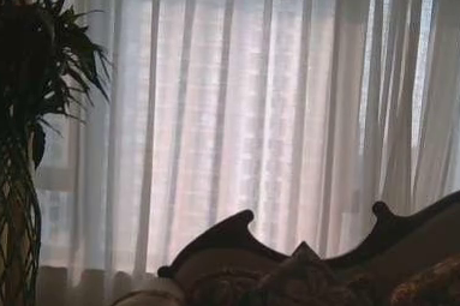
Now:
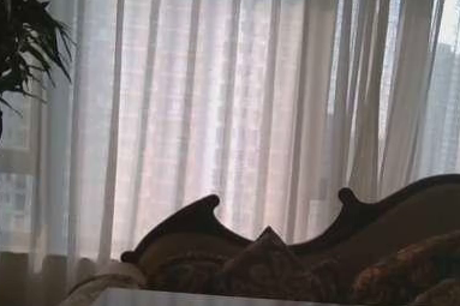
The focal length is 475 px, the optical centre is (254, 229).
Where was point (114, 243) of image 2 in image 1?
[149, 256]
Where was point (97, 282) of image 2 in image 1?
[136, 298]
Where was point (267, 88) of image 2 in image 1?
[298, 102]
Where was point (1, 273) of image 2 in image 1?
[42, 286]
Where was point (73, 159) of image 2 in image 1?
[110, 175]
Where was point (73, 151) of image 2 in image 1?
[110, 168]
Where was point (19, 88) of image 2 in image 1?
[61, 110]
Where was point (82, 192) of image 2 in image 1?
[118, 207]
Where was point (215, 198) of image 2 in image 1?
[249, 213]
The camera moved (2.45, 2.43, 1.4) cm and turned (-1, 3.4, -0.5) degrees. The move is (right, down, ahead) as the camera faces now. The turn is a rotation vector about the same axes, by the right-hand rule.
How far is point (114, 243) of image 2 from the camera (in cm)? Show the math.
Match in image 1: (149, 256)
Lens distortion: small
Without the rotation = (149, 256) rotated by (1, -3.4, 0.5) degrees = (119, 247)
Shift in x = 119 − 114 = 5 px, too small to triangulate
Depth by eye ≈ 246.3 cm
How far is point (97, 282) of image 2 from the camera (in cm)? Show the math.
Match in image 1: (136, 298)
Lens distortion: small
Without the rotation = (136, 298) rotated by (1, -3.4, 0.5) degrees = (105, 289)
Shift in x = 105 − 97 = 8 px, too small to triangulate
Depth by eye ≈ 148.2 cm
